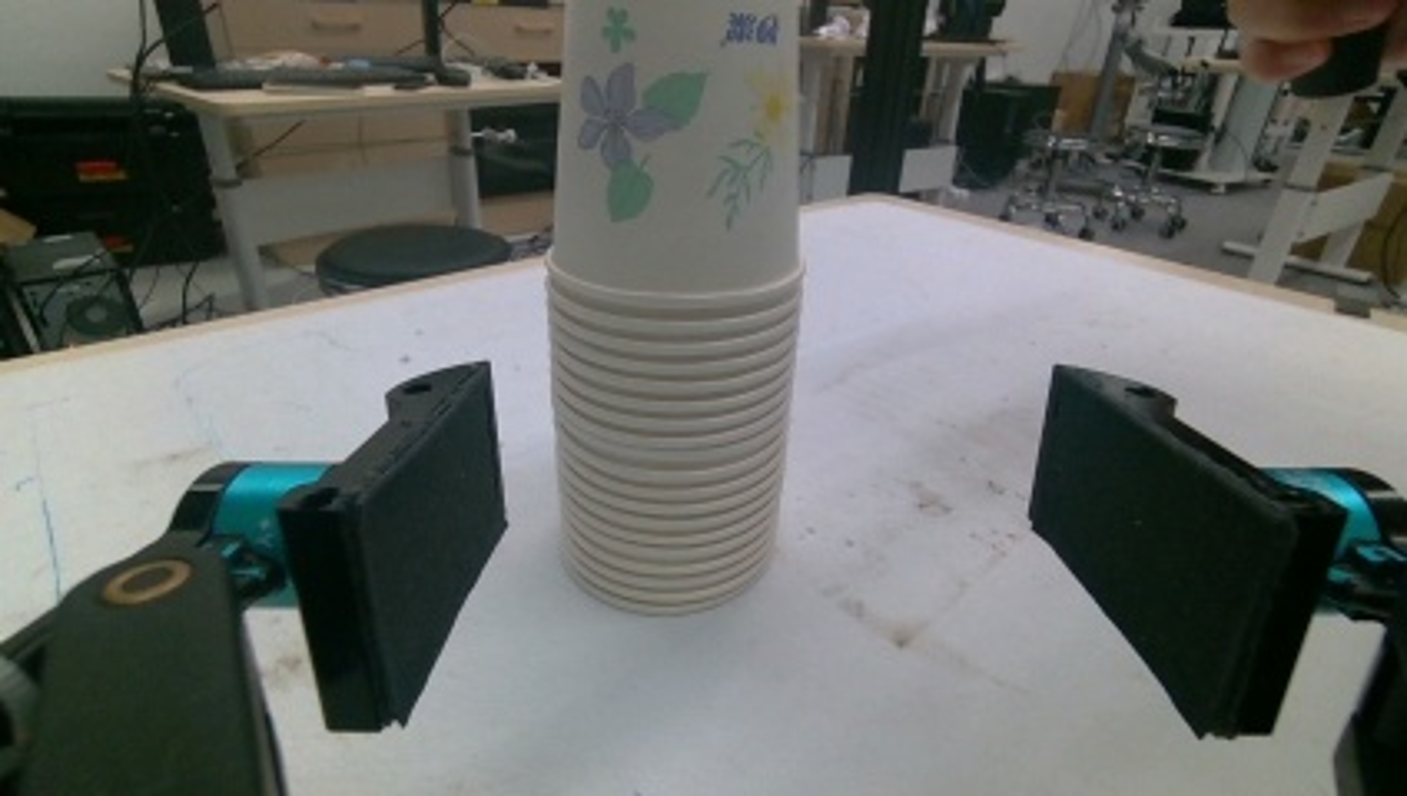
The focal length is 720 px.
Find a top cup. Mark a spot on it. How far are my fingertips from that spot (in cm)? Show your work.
Where the fingertips would meet: pixel (765, 444), depth ≈ 11.4 cm
Top cup: pixel (675, 140), depth ≈ 16.0 cm
Forward = object depth - fingertip depth = 16.0 - 11.4 = 4.6 cm
Right of the fingertips ≈ -1.6 cm
Down from the fingertips ≈ -6.5 cm
Straight-line distance = √(forward² + right² + down²) = √(4.6² + (-1.6)² + (-6.5)²) = 8.1 cm
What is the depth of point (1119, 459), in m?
0.086
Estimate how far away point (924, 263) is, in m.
0.545
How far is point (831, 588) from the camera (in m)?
0.232
